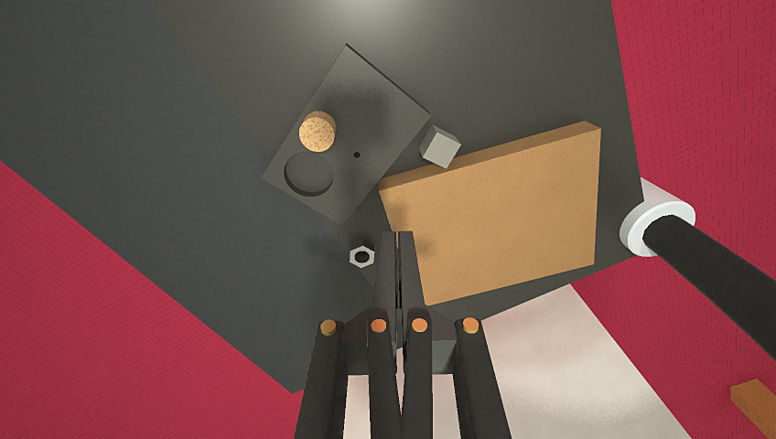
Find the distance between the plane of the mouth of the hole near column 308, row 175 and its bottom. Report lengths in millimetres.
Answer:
13
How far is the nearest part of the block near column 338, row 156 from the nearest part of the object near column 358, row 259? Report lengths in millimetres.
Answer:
42
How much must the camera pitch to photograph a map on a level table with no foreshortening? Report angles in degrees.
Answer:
31
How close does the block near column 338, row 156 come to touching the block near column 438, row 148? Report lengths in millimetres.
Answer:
13
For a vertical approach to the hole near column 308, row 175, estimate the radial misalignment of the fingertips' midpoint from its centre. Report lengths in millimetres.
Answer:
101
